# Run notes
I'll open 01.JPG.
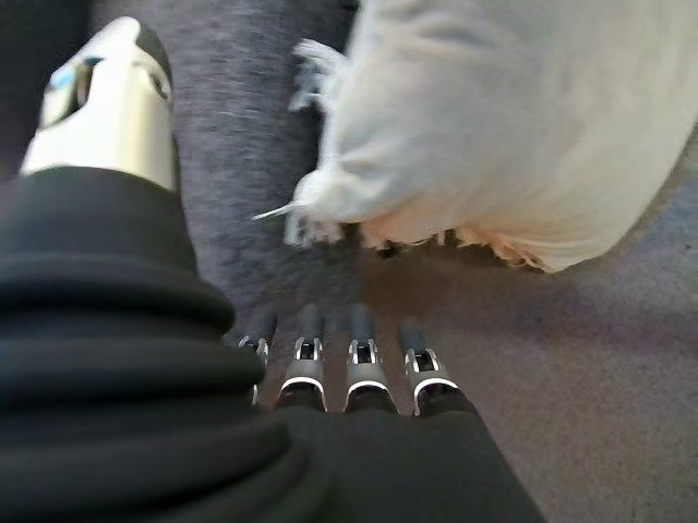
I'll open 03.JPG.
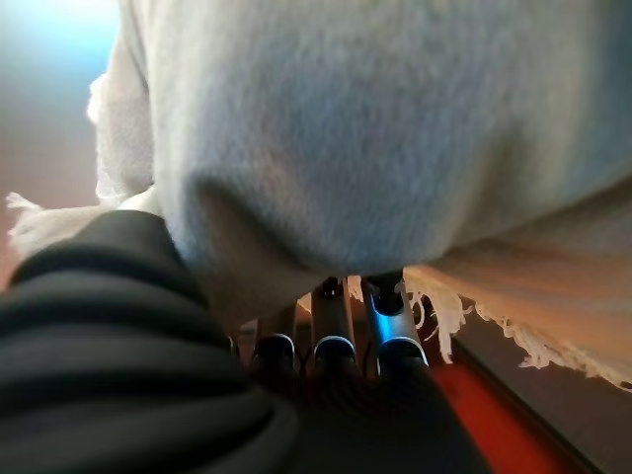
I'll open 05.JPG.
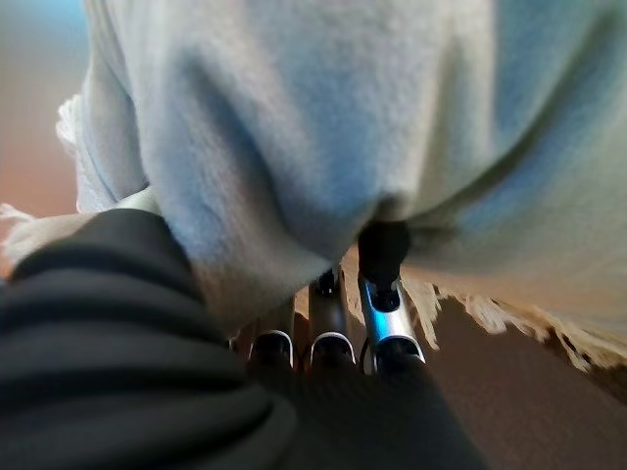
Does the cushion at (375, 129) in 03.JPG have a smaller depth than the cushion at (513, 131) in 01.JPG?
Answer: yes
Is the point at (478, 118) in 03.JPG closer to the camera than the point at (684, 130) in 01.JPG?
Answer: yes
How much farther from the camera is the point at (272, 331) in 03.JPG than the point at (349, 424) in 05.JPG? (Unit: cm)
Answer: 3.1 cm
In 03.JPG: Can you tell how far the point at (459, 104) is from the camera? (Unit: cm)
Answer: 5.2 cm
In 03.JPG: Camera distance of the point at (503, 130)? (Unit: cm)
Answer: 5.5 cm
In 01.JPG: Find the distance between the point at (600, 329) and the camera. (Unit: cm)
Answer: 41.5 cm
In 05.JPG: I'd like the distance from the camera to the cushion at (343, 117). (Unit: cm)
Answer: 5.9 cm
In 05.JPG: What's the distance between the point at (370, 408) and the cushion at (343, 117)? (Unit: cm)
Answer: 6.3 cm
